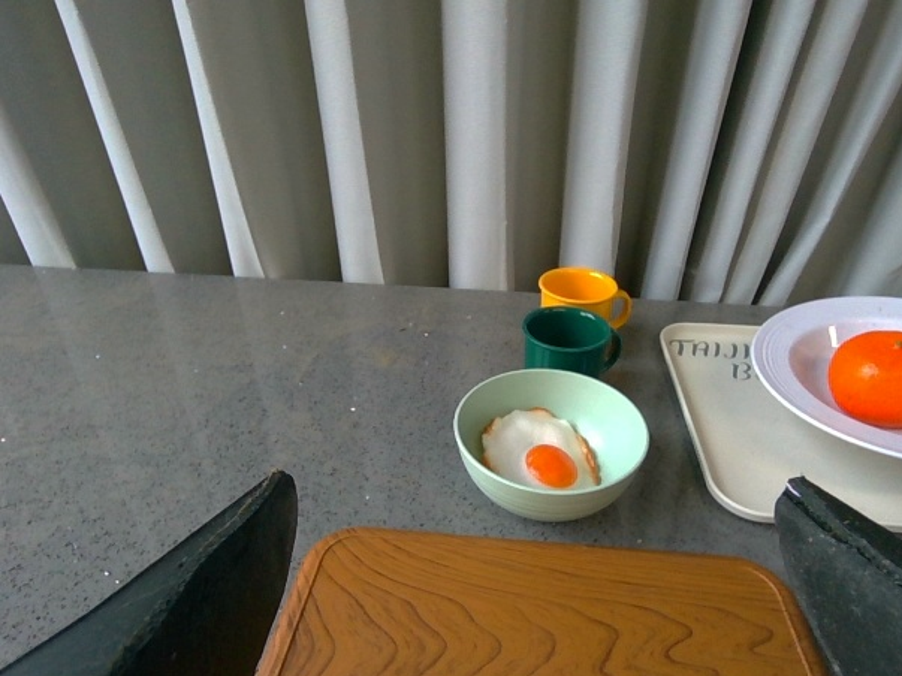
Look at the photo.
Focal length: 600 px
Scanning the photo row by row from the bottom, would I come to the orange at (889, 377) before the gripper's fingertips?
No.

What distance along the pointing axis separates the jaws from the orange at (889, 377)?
11.0 inches.

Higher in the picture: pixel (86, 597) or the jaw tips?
The jaw tips.

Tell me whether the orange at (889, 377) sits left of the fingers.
No.

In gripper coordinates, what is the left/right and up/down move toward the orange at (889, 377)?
11.1 inches right and 5.7 inches down.

